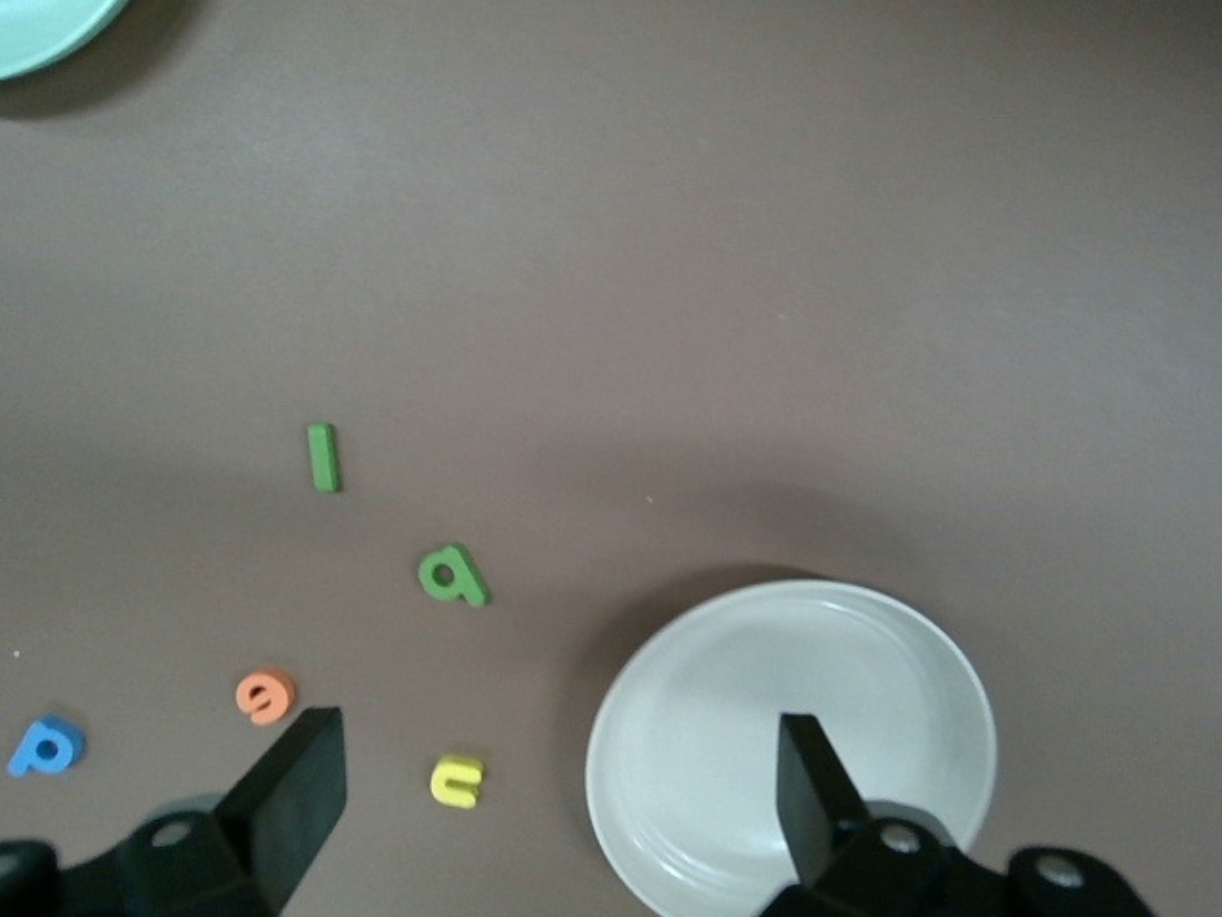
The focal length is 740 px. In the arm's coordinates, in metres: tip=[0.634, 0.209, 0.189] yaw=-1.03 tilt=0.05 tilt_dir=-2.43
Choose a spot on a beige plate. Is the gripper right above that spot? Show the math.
Beige plate: at (722, 736)
Going straight down, the gripper lands at: (585, 519)
Offset right in the image ~ 0.066 m
Offset up in the image ~ -0.113 m
Image right, in the arm's axes = (cos(yaw), sin(yaw)) = (cos(-1.03), sin(-1.03)) = (0.515, -0.857)
Image up, in the arm's axes = (-sin(yaw), cos(yaw)) = (0.857, 0.515)
Move = offset right * image right + offset up * image up = 0.066 * (0.515, -0.857) + (-0.113) * (0.857, 0.515) = (-0.063, -0.115) m
Goal = tip + move = (0.634, 0.209) + (-0.063, -0.115) = (0.571, 0.094) m
Distance to move = sqrt((-0.063)**2 + (-0.115)**2) = 0.131 m
Lined up (within 0.02 m)? 0.131 >= 0.02, so no
